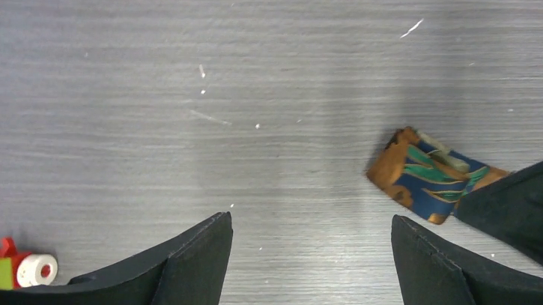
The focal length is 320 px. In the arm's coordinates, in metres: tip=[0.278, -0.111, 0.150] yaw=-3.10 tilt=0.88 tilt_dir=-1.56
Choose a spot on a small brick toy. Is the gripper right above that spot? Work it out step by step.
Small brick toy: at (28, 269)
Spot straight below the gripper: (306, 202)
Offset right in the picture ≈ -0.224 m
Offset up in the picture ≈ -0.052 m
Picture right, in the arm's axes = (cos(yaw), sin(yaw)) = (cos(-3.10), sin(-3.10)) = (-0.999, -0.042)
Picture up, in the arm's axes = (-sin(yaw), cos(yaw)) = (0.042, -0.999)
Move = offset right · picture right + offset up · picture up = -0.224 · (-0.999, -0.042) + (-0.052) · (0.042, -0.999) = (0.222, 0.061) m
Target = tip + move = (0.278, -0.111) + (0.222, 0.061) = (0.500, -0.050) m
Distance to move = √(0.222² + 0.061²) = 0.230 m
Lined up (within 0.02 m)? 0.230 ≥ 0.02, so no
